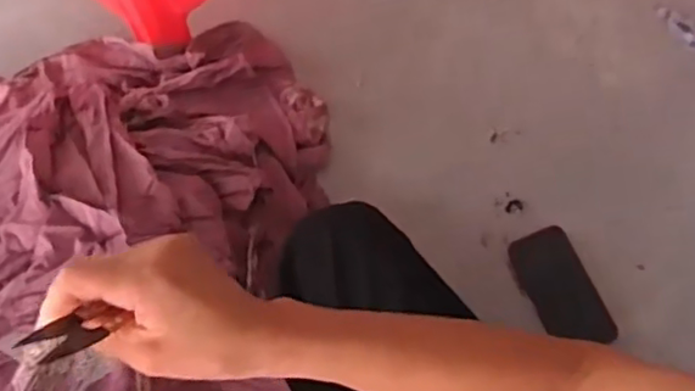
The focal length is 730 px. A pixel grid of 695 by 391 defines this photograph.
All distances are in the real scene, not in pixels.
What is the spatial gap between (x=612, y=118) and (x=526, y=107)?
118mm

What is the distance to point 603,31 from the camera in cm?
102.3

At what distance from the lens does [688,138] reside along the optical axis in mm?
963

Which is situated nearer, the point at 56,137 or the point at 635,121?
the point at 56,137

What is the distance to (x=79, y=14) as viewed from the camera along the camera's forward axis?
113.9 cm

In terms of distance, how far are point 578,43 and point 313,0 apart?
39.8 cm

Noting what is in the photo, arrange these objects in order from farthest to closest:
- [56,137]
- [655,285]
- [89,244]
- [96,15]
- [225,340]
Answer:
[96,15]
[655,285]
[56,137]
[89,244]
[225,340]

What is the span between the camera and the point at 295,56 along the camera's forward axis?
1.08m

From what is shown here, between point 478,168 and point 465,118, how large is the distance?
0.08m

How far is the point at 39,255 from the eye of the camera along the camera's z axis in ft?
2.40

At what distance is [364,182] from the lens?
995 mm

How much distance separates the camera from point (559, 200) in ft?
3.13

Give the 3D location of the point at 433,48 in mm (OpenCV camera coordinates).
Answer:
(126, -214, 1063)

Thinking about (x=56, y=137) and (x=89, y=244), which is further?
(x=56, y=137)

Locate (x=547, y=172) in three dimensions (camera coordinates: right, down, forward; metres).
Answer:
(0.269, -0.031, 0.969)

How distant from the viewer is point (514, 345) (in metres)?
0.42

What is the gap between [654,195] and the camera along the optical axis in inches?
37.46

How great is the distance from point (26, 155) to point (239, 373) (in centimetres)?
48.9

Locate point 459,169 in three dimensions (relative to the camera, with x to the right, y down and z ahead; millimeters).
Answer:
(153, -35, 989)

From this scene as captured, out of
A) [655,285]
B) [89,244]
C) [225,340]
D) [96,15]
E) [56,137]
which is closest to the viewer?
[225,340]

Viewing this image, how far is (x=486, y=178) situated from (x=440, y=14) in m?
0.28

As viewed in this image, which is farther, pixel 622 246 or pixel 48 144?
pixel 622 246
